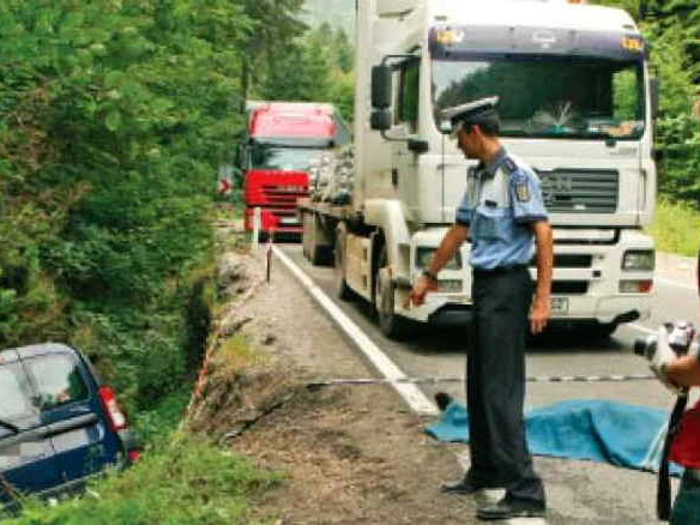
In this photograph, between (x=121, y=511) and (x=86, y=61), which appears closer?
(x=121, y=511)

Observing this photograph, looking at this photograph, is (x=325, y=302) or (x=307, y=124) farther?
(x=307, y=124)

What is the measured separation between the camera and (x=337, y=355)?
10.2 metres

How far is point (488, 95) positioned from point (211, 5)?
19.4 ft

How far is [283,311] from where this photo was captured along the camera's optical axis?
13367 millimetres

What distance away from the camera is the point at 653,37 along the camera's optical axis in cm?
3260

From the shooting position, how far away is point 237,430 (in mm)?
8078

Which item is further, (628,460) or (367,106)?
(367,106)

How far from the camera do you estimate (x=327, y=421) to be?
7803 millimetres

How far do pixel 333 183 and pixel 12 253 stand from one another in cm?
595

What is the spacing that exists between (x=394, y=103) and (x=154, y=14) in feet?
13.3

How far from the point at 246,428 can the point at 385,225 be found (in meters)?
3.39

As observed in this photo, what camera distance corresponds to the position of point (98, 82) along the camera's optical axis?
10.1 m

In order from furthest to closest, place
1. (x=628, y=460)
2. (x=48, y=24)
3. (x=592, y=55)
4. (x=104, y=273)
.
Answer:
1. (x=104, y=273)
2. (x=592, y=55)
3. (x=48, y=24)
4. (x=628, y=460)

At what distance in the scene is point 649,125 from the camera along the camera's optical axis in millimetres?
10272

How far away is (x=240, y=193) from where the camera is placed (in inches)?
1498

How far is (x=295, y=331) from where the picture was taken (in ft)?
38.3

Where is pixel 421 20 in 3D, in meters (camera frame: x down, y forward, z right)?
(-2.37, 10.42, 0.70)

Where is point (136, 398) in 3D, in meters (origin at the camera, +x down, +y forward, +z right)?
(2.07, 16.09, -3.26)

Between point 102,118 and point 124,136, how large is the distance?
176cm

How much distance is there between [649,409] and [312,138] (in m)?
20.9

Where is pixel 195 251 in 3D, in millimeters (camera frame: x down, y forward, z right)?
(-191, 17756, -2584)

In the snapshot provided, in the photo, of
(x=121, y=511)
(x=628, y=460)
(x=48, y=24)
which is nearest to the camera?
(x=121, y=511)
